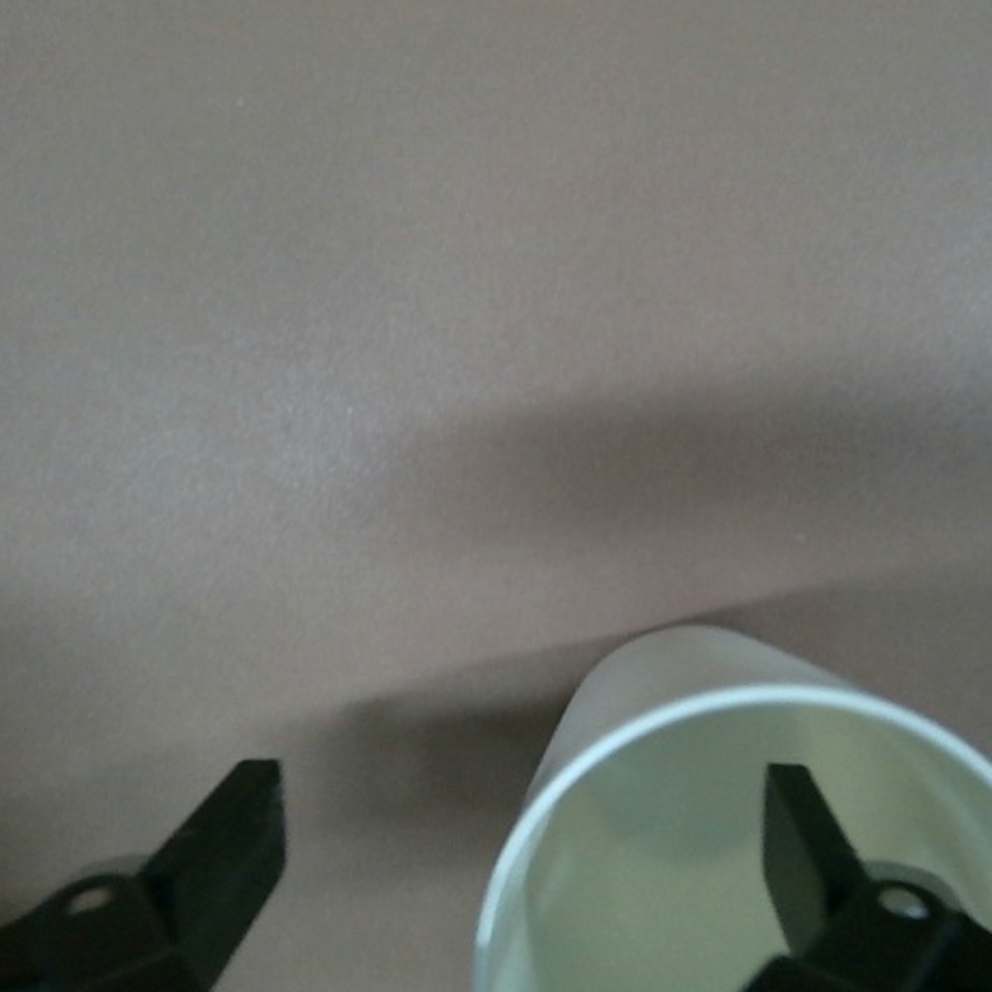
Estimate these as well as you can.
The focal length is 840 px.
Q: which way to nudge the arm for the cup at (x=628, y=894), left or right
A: right
